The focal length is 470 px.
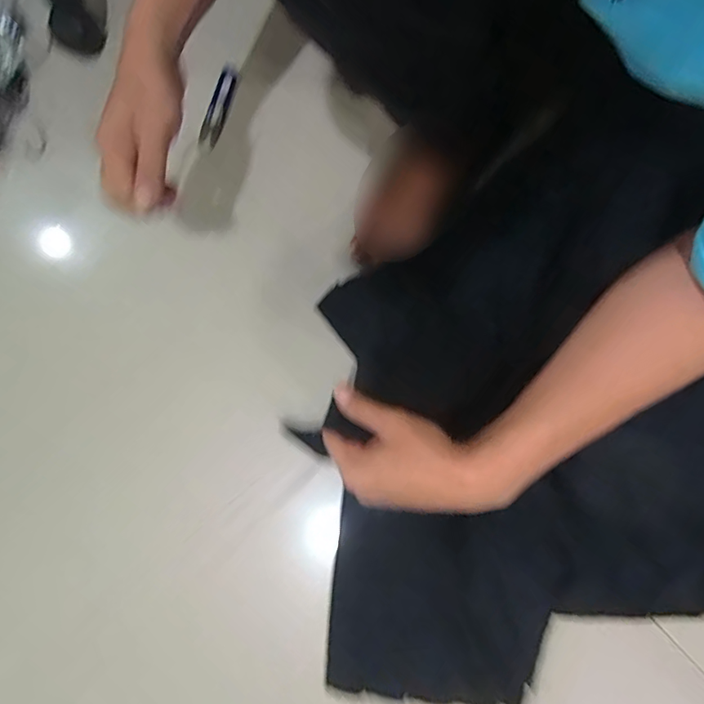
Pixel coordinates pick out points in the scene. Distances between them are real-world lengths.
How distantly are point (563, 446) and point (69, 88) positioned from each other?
78.1cm

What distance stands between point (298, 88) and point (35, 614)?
28.69 inches

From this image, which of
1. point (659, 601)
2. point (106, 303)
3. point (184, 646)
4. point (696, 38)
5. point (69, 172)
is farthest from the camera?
point (106, 303)

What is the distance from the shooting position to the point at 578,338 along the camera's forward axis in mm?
378

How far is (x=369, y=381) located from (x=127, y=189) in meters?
0.317

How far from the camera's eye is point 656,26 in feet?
0.811

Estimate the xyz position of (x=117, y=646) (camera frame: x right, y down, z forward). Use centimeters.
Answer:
(-27.6, 34.6, 55.6)

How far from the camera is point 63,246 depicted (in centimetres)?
84.7

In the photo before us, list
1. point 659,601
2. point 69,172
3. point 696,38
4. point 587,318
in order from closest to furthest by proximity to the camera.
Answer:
point 696,38 < point 587,318 < point 659,601 < point 69,172

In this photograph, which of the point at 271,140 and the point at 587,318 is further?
the point at 271,140

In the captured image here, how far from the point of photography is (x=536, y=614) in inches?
19.69

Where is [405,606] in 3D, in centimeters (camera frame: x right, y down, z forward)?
(6.0, 28.4, 52.8)

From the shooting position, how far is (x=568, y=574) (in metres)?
0.504

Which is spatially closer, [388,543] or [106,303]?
[388,543]

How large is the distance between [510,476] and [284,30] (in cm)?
64.7

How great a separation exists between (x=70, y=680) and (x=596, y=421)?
621 millimetres

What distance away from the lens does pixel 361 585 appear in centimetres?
54.0

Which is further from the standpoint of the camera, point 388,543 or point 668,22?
point 388,543

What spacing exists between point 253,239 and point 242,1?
316 mm

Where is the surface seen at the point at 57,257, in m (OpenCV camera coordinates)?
(-0.541, -0.173, 0.869)

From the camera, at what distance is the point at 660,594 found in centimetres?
48.9

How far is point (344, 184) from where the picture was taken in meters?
0.609

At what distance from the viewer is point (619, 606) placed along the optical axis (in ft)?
1.621
